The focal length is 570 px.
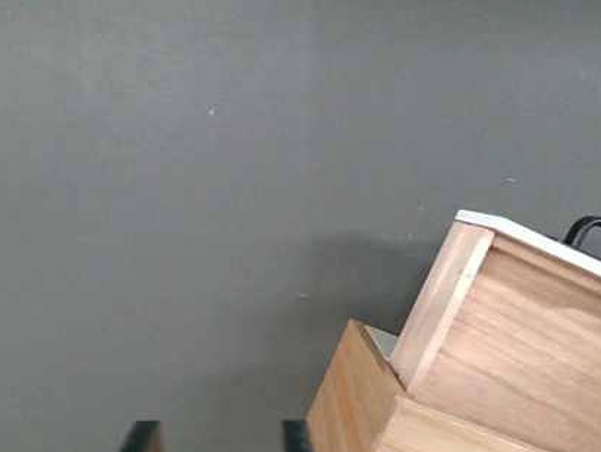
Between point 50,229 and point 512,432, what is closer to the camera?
point 512,432

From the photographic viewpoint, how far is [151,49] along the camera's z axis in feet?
1.77

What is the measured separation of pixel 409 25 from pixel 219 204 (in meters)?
0.25

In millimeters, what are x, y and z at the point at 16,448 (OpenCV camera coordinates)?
(-304, 238, 571)

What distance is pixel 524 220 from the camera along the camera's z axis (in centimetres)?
58.7

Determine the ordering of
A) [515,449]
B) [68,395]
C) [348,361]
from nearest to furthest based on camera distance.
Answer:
1. [515,449]
2. [348,361]
3. [68,395]

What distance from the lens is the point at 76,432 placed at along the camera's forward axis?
1.884ft

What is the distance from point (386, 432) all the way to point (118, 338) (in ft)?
1.01

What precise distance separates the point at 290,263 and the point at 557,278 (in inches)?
9.44

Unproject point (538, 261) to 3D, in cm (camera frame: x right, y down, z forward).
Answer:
(17.4, 2.7, 42.8)

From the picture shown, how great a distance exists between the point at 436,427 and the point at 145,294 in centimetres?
31.5

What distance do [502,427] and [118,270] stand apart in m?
0.38

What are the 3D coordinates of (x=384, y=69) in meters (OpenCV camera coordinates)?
(0.079, -0.148, 0.559)

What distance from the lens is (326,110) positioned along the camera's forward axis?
55.8cm

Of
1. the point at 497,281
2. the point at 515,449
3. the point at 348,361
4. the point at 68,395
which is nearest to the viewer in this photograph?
the point at 515,449

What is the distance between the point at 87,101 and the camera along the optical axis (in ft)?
1.77

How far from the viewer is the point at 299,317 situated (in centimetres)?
57.9

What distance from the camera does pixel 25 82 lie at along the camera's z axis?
1.747 ft

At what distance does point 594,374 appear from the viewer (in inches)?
18.81

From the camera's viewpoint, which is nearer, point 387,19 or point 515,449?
point 515,449

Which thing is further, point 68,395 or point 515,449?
point 68,395

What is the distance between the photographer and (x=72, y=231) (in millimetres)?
551
